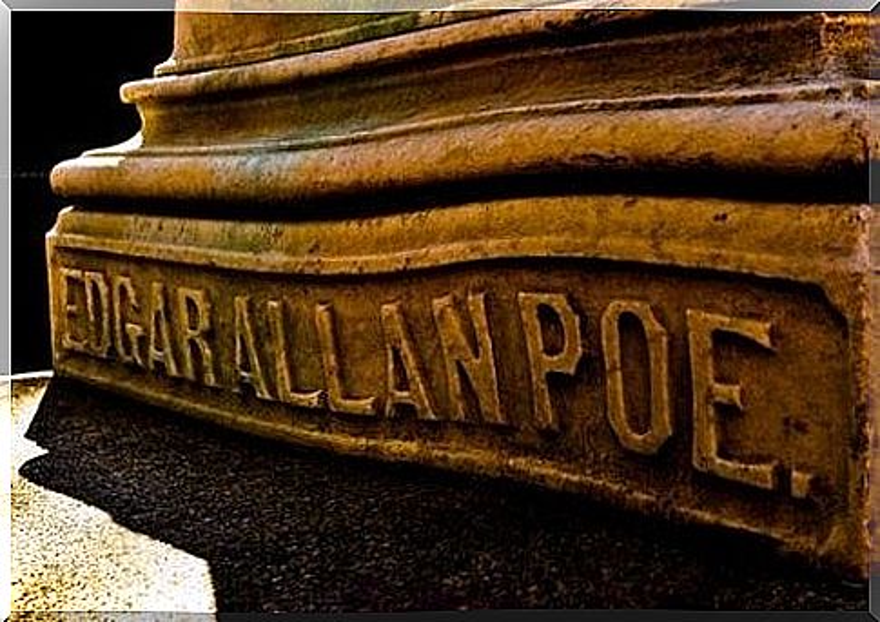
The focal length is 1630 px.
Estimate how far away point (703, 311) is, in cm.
116.5
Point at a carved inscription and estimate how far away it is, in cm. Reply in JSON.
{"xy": [414, 376], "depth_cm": 136.4}
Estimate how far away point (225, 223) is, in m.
1.580
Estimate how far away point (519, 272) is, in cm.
128.1
